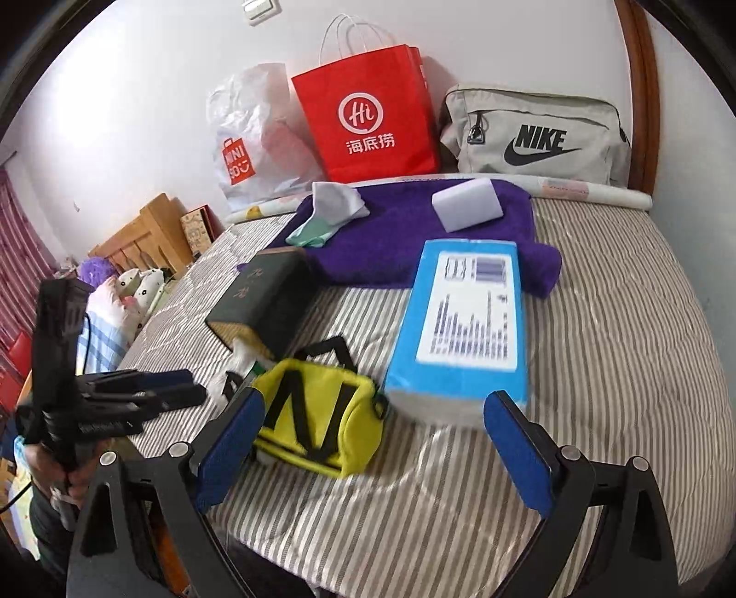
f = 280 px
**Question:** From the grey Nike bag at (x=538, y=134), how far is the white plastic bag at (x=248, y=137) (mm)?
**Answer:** Somewhere around 530 millimeters.

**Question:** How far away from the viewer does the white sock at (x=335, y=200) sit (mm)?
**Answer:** I'd estimate 397 millimeters.

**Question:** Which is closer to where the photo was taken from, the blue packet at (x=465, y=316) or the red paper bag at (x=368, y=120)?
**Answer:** Looks like the blue packet.

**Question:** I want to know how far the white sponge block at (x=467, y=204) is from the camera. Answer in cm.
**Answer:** I'd estimate 31.5 centimeters.

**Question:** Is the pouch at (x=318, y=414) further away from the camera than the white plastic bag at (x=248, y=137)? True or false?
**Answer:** False

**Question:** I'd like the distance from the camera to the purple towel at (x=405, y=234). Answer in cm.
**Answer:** 37.3 centimeters or so.

